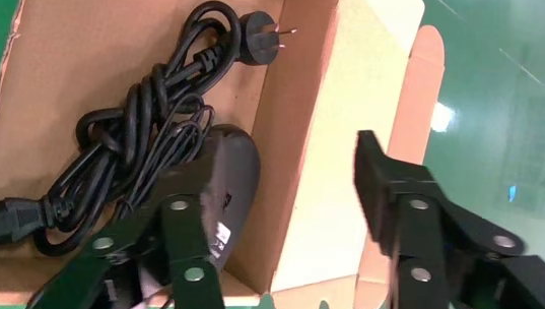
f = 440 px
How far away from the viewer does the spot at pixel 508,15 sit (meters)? roughly 0.591 m
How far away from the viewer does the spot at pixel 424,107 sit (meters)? roughly 0.477 m
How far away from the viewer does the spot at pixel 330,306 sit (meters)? roughly 0.417 m
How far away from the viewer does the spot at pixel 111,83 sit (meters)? roughly 0.260 m
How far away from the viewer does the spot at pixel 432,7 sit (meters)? roughly 0.472 m
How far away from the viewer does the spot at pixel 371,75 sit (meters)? roughly 0.403 m
